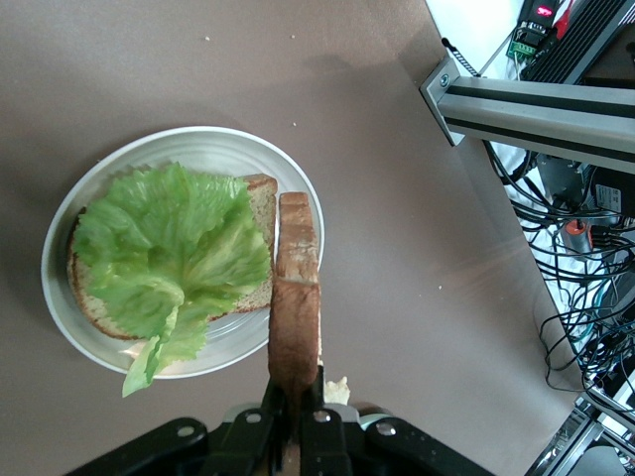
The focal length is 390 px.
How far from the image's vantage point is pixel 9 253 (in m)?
0.238

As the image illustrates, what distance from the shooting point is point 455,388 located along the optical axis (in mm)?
673

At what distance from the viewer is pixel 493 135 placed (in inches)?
13.51

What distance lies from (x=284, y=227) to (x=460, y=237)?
384 mm

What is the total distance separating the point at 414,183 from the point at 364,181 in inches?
2.70

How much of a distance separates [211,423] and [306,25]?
37.3 centimetres

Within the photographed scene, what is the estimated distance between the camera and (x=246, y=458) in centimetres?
9.1

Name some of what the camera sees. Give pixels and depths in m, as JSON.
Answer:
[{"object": "plate", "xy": [60, 297], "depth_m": 0.246}, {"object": "crinkly green lettuce leaf", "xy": [169, 253], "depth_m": 0.256}]

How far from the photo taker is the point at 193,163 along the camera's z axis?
26.6cm

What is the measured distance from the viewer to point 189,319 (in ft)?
0.931

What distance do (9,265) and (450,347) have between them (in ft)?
1.836

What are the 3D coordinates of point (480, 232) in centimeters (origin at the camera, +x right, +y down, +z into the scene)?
(21.4, -1.3, 51.4)

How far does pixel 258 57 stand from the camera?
27.0 centimetres

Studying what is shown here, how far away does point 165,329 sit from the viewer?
25.5cm

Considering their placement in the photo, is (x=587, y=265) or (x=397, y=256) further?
(x=587, y=265)

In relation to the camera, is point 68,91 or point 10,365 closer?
point 68,91

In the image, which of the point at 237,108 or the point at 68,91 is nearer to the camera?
the point at 68,91

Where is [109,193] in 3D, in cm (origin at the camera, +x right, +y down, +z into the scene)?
(-13.1, -3.0, 23.7)
